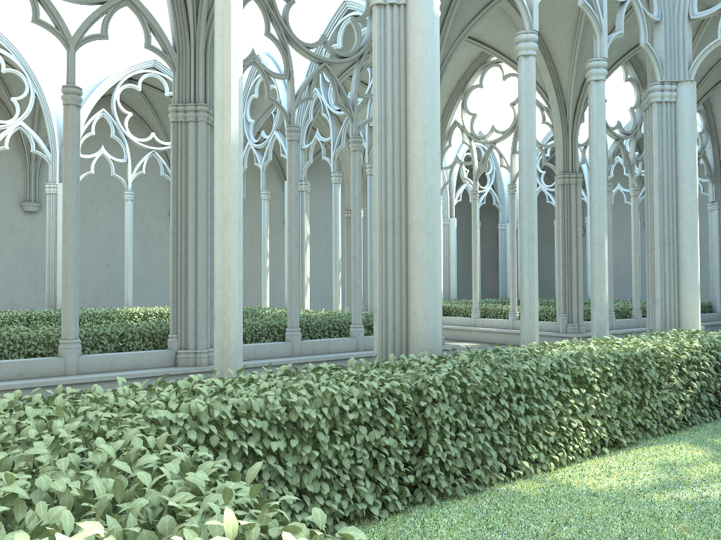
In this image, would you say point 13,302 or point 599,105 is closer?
point 599,105

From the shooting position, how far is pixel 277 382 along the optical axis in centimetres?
387

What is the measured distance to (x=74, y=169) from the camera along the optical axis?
26.2 ft

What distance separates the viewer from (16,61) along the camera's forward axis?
15183mm

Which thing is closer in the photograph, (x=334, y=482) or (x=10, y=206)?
(x=334, y=482)

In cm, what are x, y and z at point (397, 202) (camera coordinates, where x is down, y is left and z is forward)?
(-56, -31, 516)

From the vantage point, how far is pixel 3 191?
18.7 m

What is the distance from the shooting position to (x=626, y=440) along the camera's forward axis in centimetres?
543

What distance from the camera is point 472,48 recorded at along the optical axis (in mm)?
16444

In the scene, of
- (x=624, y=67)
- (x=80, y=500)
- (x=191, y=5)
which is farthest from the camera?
(x=624, y=67)

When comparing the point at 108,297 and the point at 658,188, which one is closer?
the point at 658,188

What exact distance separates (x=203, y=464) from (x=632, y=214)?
651 inches

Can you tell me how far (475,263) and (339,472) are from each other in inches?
544

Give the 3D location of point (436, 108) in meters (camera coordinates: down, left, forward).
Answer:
(-1.33, -0.63, 5.15)

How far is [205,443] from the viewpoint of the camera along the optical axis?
314 cm

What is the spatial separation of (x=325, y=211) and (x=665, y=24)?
60.9ft

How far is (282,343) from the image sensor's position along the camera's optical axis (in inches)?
386

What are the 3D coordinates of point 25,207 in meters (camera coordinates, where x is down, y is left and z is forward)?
(-1.89, 10.13, 18.89)

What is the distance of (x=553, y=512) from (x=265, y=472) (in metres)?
1.83

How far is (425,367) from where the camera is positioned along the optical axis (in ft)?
15.4

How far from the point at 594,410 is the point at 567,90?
11035 mm

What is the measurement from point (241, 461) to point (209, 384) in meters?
0.64

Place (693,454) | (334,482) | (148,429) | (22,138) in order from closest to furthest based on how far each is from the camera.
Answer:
(148,429) → (334,482) → (693,454) → (22,138)
